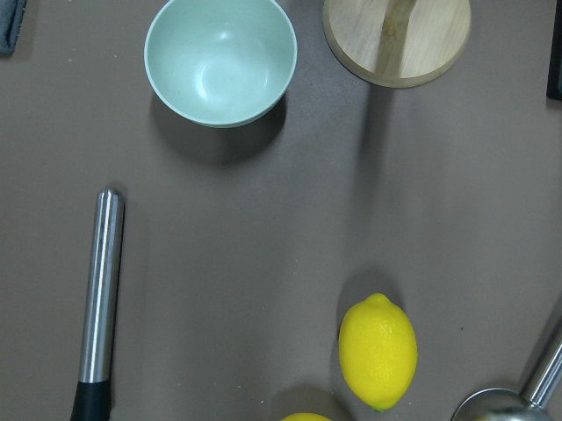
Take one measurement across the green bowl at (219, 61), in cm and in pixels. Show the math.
True size: about 13.1 cm
Opposite edges: (144, 64), (295, 64)
Apparent size = 295 - 144 = 151 px
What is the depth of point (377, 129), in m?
0.402
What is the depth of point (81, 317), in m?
0.379
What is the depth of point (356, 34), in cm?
40.4
